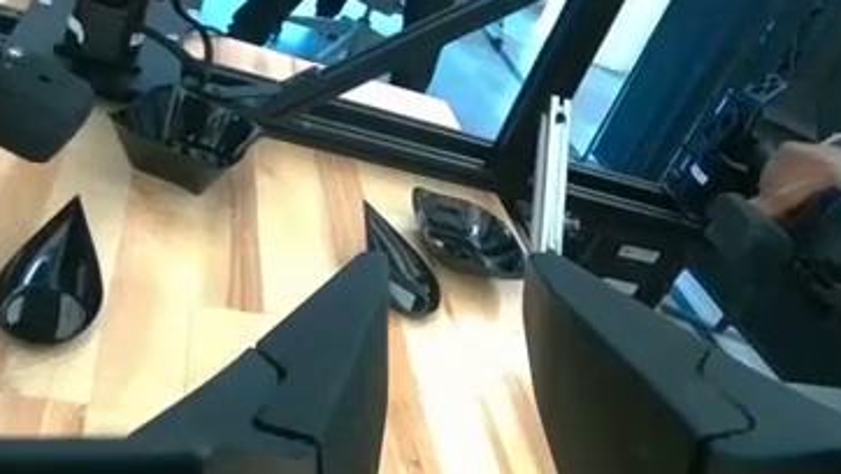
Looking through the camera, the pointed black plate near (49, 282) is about thirty-seven centimetres away.
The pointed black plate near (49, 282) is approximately six centimetres in width.
